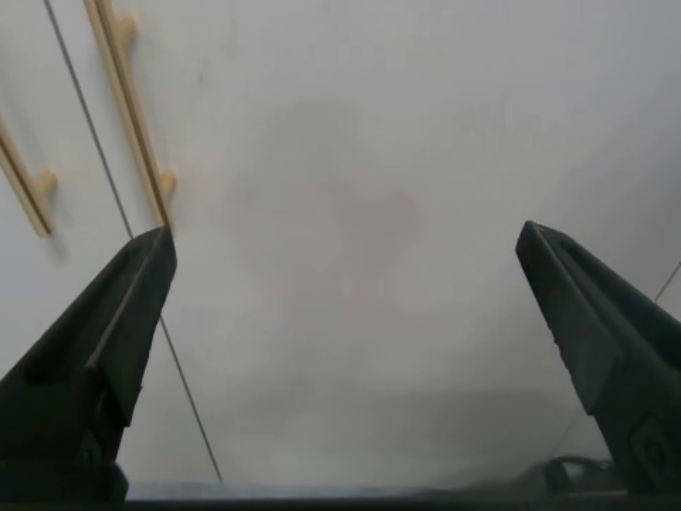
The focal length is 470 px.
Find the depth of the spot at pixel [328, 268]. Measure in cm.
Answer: 32 cm
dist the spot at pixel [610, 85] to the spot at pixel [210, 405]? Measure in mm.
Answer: 410 mm
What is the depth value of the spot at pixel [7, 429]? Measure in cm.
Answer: 7 cm
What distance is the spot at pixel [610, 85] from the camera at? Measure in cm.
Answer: 24 cm
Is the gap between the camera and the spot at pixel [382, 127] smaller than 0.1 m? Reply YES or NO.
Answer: NO
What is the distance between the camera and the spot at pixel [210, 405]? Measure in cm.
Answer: 45 cm
